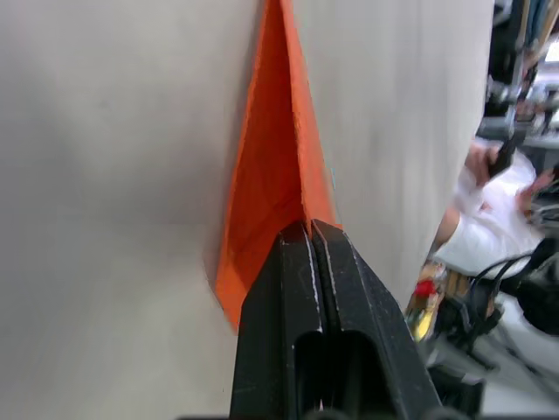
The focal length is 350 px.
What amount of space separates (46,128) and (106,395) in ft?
0.203

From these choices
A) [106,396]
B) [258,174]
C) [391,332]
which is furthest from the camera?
[258,174]

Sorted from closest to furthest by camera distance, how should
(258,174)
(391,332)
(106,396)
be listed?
(391,332)
(106,396)
(258,174)

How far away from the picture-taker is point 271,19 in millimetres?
105

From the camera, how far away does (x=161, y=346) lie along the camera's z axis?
0.090 meters

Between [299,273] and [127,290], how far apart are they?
4.2 cm

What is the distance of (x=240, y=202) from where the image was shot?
107 millimetres

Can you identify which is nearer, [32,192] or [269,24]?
[32,192]

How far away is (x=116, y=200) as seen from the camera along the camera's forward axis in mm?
75

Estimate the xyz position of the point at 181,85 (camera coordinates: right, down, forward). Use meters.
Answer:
(-0.024, -0.031, 0.085)

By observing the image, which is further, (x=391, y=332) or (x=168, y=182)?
(x=168, y=182)

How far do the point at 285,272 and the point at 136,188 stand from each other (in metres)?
0.039

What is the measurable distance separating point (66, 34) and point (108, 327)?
2.43 inches

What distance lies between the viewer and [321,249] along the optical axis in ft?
0.250

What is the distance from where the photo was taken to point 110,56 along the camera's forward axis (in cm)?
7.0

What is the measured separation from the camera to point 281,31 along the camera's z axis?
0.107 metres

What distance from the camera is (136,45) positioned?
0.244 feet

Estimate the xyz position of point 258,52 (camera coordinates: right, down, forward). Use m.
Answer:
(-0.006, -0.047, 0.103)

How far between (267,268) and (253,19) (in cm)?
7.3

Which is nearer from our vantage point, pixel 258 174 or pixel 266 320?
pixel 266 320

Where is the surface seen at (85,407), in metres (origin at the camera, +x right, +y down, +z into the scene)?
(-0.044, 0.045, 0.077)

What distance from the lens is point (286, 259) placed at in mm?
72
